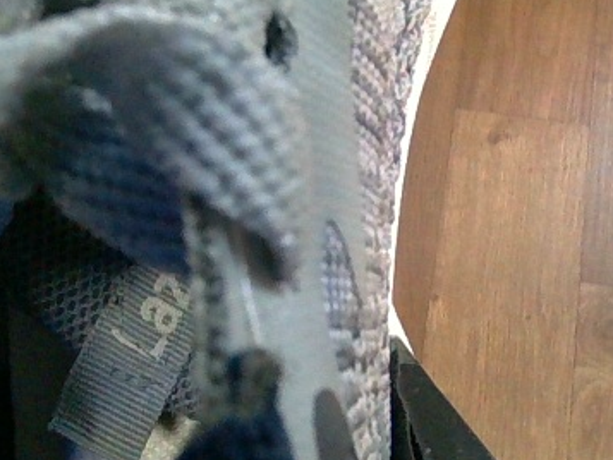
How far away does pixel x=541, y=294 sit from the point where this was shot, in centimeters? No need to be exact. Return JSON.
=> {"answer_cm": 50}
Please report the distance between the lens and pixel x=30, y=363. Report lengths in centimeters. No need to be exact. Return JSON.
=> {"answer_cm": 8}
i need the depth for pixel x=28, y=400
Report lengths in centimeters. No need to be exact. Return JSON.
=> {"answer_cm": 8}
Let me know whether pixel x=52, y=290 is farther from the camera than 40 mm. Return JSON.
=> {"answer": true}
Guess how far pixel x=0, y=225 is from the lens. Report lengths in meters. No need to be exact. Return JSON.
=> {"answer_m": 0.07}
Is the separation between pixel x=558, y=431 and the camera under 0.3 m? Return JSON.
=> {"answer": false}
